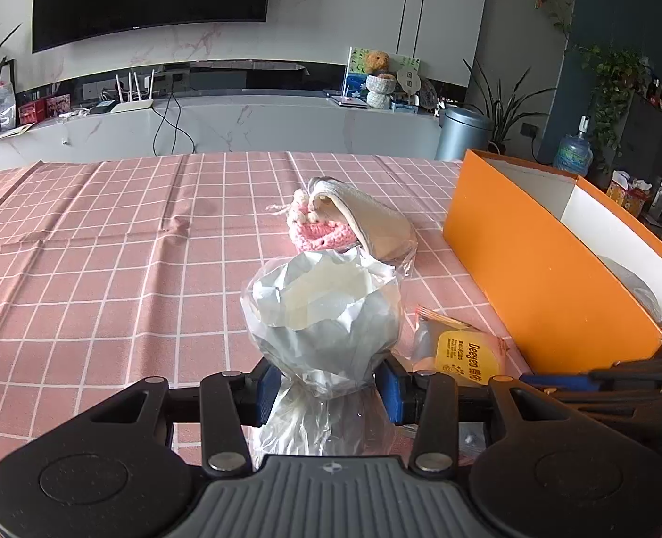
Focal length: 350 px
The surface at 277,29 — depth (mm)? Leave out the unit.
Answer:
1439
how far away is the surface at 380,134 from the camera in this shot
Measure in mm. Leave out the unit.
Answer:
1651
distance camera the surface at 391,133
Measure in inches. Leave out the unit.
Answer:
65.3
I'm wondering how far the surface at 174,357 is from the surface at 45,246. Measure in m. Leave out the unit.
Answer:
0.262
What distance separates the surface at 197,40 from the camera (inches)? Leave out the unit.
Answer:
54.2
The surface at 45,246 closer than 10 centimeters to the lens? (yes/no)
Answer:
No
